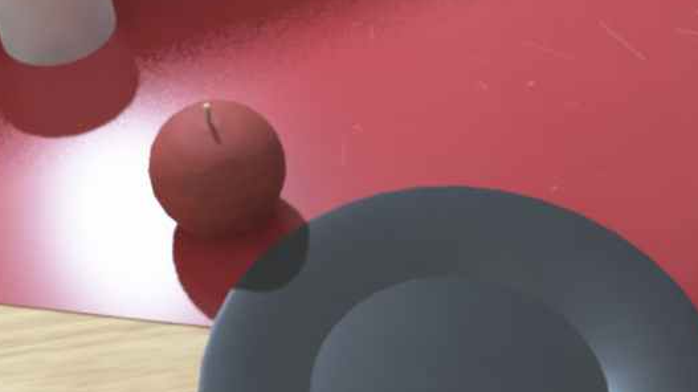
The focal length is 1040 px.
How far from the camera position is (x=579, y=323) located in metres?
0.456

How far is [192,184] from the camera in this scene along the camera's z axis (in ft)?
1.503

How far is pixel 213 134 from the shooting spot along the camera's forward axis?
0.462 metres

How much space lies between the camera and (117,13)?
0.620 m

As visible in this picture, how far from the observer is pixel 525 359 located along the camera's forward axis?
445 millimetres

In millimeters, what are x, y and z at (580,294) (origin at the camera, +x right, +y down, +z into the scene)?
(101, 43, 462)

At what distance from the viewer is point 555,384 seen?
0.436 metres

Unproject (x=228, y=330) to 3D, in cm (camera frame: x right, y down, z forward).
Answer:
(-5.2, 5.8, 44.6)

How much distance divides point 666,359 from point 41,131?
1.096 ft

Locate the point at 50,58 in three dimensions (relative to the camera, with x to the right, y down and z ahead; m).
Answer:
(-0.171, -0.079, 0.586)

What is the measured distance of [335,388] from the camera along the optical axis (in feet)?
1.433

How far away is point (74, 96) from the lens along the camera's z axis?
0.571 m

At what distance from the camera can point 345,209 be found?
1.607 ft

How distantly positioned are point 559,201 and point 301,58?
0.170 metres
